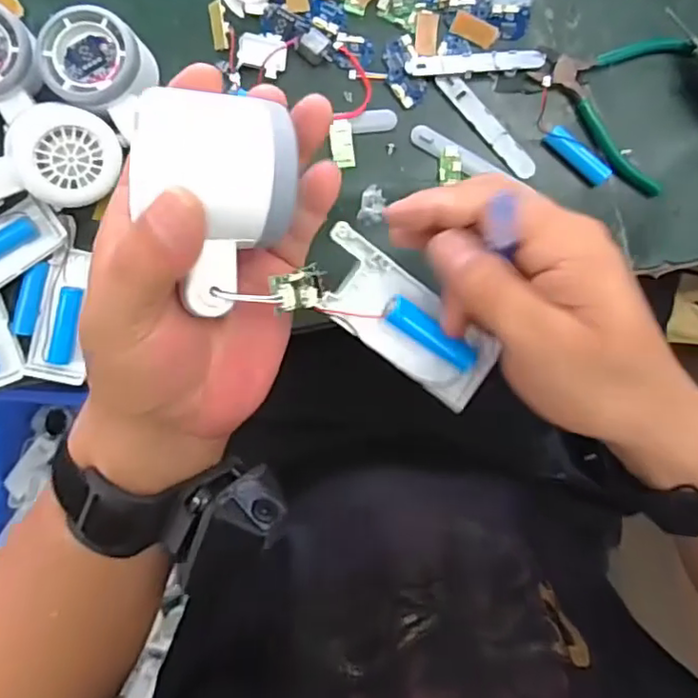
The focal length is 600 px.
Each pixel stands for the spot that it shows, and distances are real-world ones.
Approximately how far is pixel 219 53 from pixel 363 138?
0.375ft

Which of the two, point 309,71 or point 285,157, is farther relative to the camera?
point 309,71

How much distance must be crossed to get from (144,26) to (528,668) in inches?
16.97

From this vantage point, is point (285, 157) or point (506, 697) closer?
point (285, 157)

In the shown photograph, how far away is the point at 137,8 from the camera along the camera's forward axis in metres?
0.386

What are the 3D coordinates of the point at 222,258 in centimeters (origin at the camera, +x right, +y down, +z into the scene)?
(-4.7, -3.6, 22.6)

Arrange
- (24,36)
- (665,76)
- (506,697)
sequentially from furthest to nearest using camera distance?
(665,76)
(24,36)
(506,697)

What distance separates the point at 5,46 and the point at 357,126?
220 millimetres

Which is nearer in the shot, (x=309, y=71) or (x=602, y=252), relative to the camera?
(x=602, y=252)

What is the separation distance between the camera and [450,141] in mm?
391

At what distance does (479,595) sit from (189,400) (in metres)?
0.180

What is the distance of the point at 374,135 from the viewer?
39.4 cm

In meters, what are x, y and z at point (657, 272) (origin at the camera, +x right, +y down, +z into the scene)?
(0.215, -0.056, 0.406)

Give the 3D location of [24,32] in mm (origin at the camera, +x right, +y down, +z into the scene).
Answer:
(-197, -194, 345)

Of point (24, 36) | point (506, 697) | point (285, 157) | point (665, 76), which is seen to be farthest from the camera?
point (665, 76)

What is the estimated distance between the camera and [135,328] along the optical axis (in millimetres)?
216

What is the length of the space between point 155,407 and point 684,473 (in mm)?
215

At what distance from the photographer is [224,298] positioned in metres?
0.224

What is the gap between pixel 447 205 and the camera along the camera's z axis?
24.2cm

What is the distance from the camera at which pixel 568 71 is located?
37.8 cm

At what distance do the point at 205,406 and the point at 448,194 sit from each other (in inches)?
5.25

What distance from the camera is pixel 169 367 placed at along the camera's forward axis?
0.776 ft

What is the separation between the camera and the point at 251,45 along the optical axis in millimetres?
378
